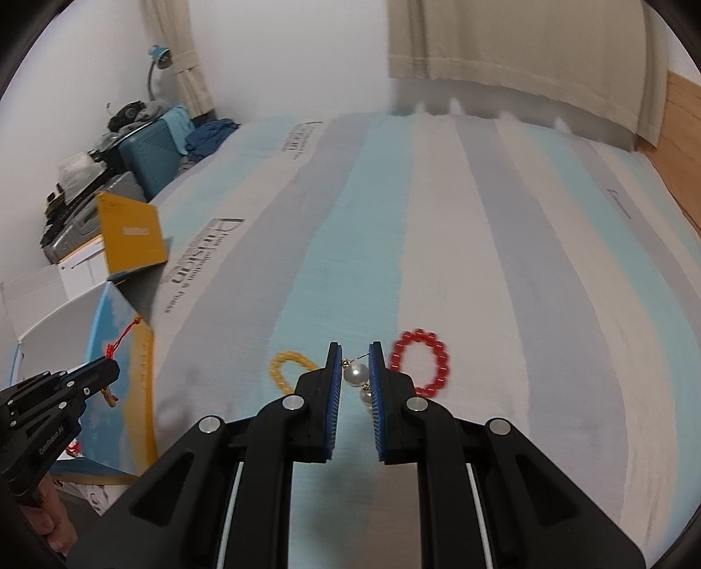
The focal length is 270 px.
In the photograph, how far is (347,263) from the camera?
1.296 feet

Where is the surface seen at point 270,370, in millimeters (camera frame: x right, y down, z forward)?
(-99, 95, 282)

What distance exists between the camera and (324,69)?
809 millimetres

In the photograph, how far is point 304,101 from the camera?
0.923m

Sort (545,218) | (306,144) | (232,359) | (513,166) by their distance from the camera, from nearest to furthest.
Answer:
(232,359)
(545,218)
(513,166)
(306,144)

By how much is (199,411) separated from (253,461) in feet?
0.882

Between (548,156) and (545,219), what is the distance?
400 mm

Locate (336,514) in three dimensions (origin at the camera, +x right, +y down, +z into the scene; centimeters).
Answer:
(-1.9, 20.3, 17.5)

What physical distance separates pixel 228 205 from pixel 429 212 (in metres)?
0.461

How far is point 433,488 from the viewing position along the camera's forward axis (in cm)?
4.4

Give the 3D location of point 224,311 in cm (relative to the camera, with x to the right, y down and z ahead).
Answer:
(-19.0, 3.7, 34.9)

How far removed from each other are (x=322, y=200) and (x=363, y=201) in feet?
0.293

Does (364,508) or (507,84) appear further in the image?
(507,84)

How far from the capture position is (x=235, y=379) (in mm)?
275

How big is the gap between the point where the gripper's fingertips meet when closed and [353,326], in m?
0.188

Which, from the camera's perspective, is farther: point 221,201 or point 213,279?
point 221,201

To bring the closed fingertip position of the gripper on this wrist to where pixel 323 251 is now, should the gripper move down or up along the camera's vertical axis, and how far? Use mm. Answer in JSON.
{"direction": "up", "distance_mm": 91}

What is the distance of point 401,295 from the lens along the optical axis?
1.131 feet

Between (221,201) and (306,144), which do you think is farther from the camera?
(306,144)

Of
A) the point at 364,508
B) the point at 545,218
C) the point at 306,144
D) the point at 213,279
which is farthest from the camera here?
the point at 306,144

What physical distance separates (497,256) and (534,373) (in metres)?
0.200

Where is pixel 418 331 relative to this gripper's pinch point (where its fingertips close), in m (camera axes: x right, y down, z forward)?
(0.065, 0.015, 0.163)

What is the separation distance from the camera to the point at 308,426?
68mm

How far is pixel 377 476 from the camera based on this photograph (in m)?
0.197

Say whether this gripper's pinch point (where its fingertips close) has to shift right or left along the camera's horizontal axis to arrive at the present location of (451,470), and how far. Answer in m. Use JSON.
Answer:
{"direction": "right", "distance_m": 0.020}

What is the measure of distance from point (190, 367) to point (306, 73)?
110.1 cm

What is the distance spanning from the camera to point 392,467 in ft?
0.663
